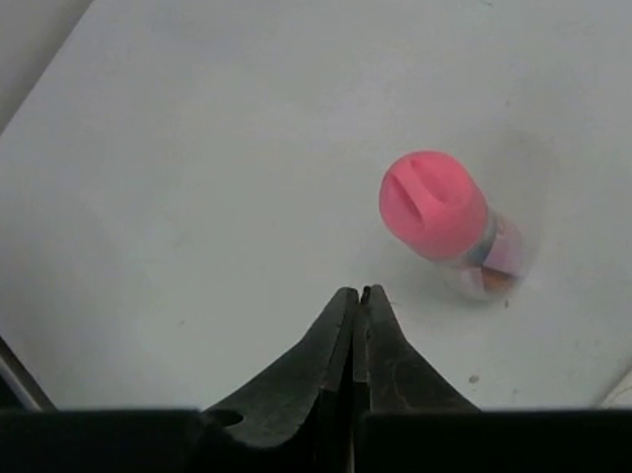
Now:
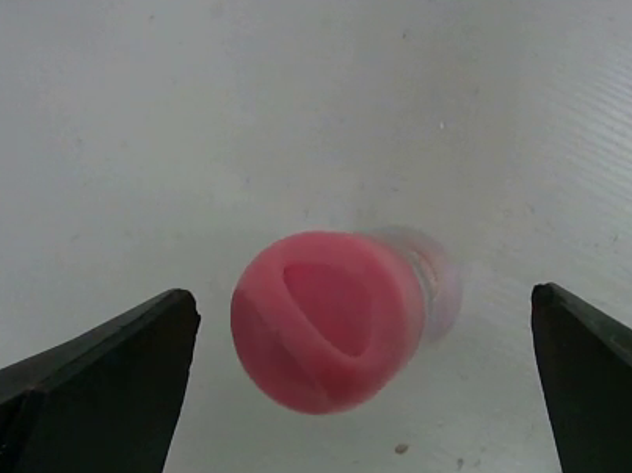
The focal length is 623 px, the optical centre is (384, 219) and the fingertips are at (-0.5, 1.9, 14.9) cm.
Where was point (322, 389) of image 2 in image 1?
[426, 221]
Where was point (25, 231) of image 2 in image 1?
[249, 214]
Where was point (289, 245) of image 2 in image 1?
[417, 154]
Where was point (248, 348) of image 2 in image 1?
[388, 207]
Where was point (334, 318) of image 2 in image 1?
[436, 184]
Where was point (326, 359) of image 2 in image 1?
[430, 203]
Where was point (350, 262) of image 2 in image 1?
[447, 161]
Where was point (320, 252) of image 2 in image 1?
[432, 156]
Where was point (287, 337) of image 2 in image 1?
[410, 191]
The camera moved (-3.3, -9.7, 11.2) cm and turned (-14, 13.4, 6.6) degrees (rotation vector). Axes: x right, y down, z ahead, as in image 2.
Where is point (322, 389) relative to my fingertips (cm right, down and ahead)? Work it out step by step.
Same point in image 1: (426, 221)
Lens distortion: small
With the camera's turn undone = (426, 221) rotated by (14, -13.4, -6.6) degrees = (269, 68)
Shift in y = 68 - 389 = -321 px
Pixels from centre = 68 - 219 = -151 px
Depth = (focal length × move down - pixels from centre × move ahead) / shift = (623 × (-9.7) - (-151) × 11.2) / (-321) = (-6043.1 - (-1691.2)) / (-321) = -4351.9 / (-321) = 13.6 cm
Right of the camera = (x - centre x) × depth / focal length = (322 - 384) × 13.6 / 623 = -1.4 cm
Down from the camera = (y - centre y) × depth / focal length = (389 - 219) × 13.6 / 623 = 3.7 cm
Offset = (right, down, depth) - fingertips = (-1.4, 3.7, 13.6) - (-0.5, 1.9, 14.9) = (-0.9, 1.8, -1.3) cm
Is that point where the fingertips would close? yes
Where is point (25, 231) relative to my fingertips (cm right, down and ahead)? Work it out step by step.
Same point in image 1: (249, 214)
Lens distortion: small
With the camera's turn undone = (249, 214) rotated by (14, -13.4, -6.6) degrees = (69, 78)
Shift in y = 78 - 231 = -153 px
Pixels from centre = 78 - 219 = -141 px
Depth = (focal length × move down - pixels from centre × move ahead) / shift = (623 × (-9.7) - (-141) × 11.2) / (-153) = (-6043.1 - (-1579.2)) / (-153) = -4463.9 / (-153) = 29.2 cm
Right of the camera ≈ -17.0 cm
Down from the camera ≈ 0.6 cm
Offset = (right, down, depth) - fingertips = (-17.0, 0.6, 29.2) - (-0.5, 1.9, 14.9) = (-16.5, -1.3, 14.3) cm
Is that point where the fingertips would close? no
